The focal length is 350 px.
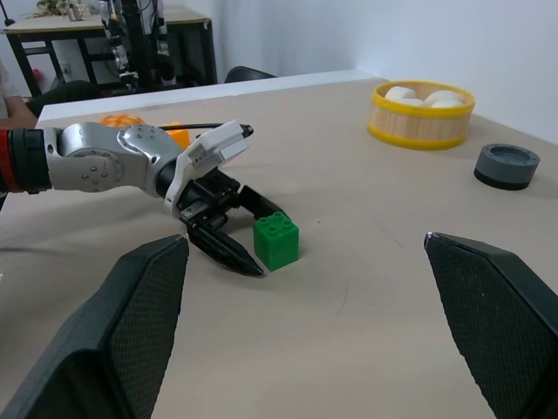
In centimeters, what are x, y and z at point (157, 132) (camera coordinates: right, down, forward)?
(-12.2, -7.8, 35.3)

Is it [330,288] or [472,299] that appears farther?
[330,288]

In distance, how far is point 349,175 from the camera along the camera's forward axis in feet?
1.503

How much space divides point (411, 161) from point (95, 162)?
15.75 inches

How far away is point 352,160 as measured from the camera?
0.497 m

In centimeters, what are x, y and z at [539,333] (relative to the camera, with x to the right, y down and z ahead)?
(4.6, 2.2, 6.0)

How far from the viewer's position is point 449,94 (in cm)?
55.6

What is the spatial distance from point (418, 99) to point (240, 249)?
0.406 meters

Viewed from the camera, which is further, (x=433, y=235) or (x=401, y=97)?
(x=401, y=97)

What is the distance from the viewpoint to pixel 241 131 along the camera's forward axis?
30.0cm

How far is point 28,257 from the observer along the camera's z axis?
1.074 feet

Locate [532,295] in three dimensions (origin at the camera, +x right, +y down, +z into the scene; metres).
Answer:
(0.048, 0.016, 0.064)

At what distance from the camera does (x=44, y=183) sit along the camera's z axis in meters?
0.307

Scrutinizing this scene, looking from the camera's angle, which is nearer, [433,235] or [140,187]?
[433,235]

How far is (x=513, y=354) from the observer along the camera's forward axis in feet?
0.216

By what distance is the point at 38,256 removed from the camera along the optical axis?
32.9 centimetres

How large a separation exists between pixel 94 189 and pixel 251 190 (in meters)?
0.150

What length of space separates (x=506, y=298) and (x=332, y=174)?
0.399 meters

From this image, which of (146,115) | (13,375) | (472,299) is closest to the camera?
(472,299)

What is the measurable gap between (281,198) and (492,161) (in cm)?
26.9

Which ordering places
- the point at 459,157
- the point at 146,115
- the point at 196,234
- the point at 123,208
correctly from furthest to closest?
the point at 146,115, the point at 459,157, the point at 123,208, the point at 196,234

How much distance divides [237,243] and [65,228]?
19.8cm

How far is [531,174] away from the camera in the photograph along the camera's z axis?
0.419 meters
